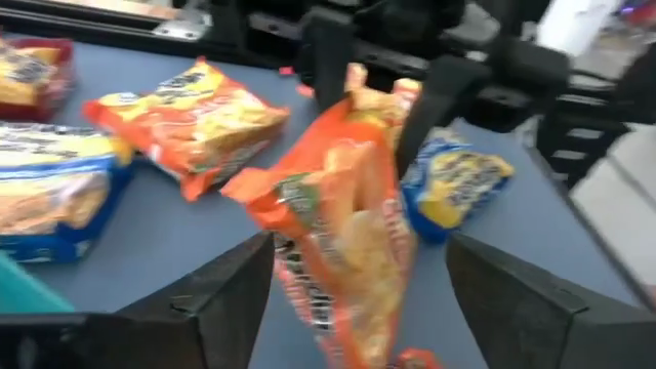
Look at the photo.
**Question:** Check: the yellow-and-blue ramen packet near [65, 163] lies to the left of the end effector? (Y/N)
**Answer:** Y.

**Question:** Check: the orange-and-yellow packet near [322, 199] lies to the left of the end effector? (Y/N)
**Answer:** Y.

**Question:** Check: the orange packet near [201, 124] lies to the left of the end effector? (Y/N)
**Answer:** Y.

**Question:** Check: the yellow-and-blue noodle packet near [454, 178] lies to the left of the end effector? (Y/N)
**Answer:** N.

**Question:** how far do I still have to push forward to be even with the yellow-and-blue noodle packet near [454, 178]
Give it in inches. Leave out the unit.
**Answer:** 6.2

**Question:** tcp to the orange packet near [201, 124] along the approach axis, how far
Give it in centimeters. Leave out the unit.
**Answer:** 16.3

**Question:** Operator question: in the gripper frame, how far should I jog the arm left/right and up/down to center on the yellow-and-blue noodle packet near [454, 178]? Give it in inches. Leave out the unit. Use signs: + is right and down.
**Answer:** [3.5, 1.2]

